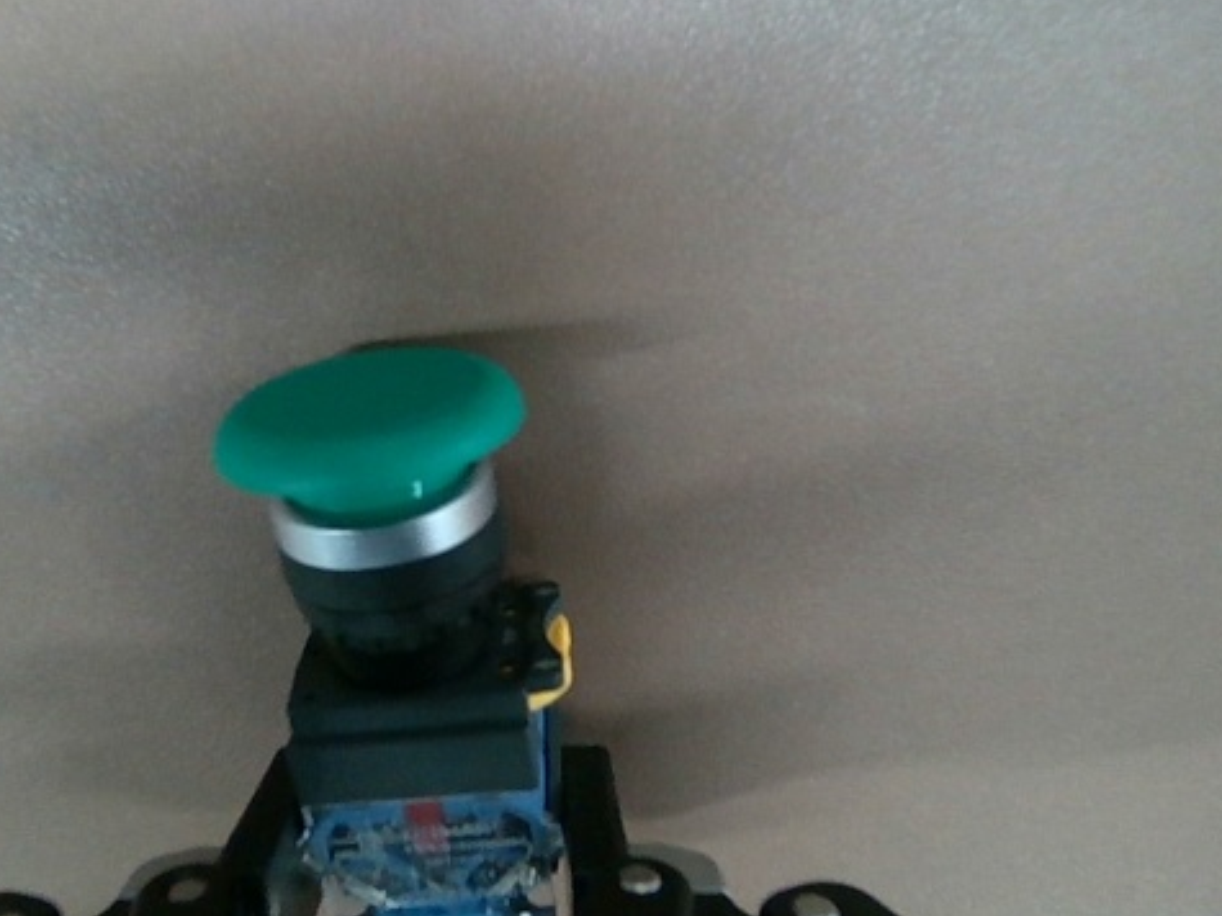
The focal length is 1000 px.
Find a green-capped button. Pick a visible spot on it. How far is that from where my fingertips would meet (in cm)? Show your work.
Where the fingertips would meet: at (440, 798), depth ≈ 16.4 cm
Green-capped button: at (364, 438), depth ≈ 11.7 cm
Ahead = object depth − fingertip depth = 11.7 − 16.4 = -4.7 cm
Right of the fingertips ≈ -0.6 cm
Down from the fingertips ≈ -5.9 cm
Total distance = √(ahead² + right² + down²) = √((-4.7)² + (-0.6)² + (-5.9)²) = 7.6 cm
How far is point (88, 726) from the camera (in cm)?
16.8
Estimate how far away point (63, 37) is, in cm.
12.9
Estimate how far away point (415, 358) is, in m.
0.132
